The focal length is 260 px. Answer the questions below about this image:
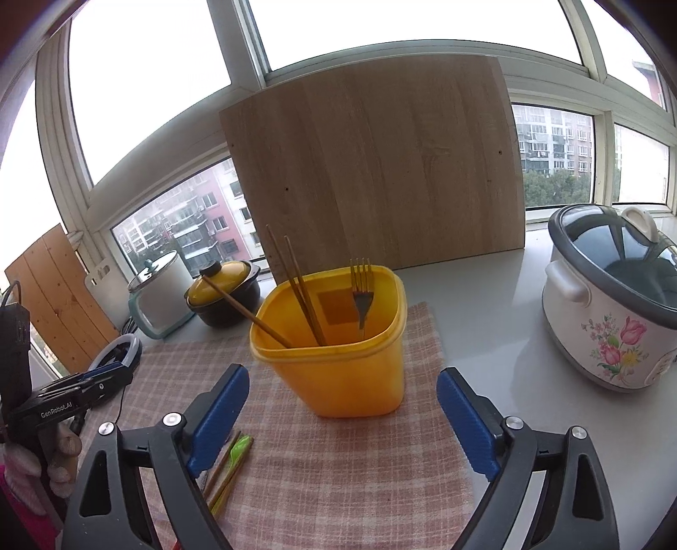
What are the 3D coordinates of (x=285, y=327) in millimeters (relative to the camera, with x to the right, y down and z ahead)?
(-64, 38, 292)

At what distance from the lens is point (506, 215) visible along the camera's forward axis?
430mm

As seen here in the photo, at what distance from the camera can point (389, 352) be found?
0.675 feet

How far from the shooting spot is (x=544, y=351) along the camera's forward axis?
26.9 cm

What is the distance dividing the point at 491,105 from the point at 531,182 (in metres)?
0.280

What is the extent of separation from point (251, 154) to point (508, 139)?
0.493 m

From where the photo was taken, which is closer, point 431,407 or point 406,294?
point 431,407

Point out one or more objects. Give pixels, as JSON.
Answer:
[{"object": "floral rice cooker", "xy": [614, 313]}]

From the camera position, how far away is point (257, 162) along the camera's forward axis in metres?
0.427

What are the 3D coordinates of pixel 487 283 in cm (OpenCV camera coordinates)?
(26.0, -1.9, 41.1)

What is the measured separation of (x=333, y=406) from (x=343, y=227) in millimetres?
330

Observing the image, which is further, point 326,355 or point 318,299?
point 318,299

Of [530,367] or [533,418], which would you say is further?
[530,367]

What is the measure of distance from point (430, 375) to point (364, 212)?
30.8 centimetres

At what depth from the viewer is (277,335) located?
0.256 metres

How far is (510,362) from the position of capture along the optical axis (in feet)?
0.912

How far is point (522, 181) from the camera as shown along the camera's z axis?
38.9 centimetres

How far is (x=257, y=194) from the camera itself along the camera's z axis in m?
0.460
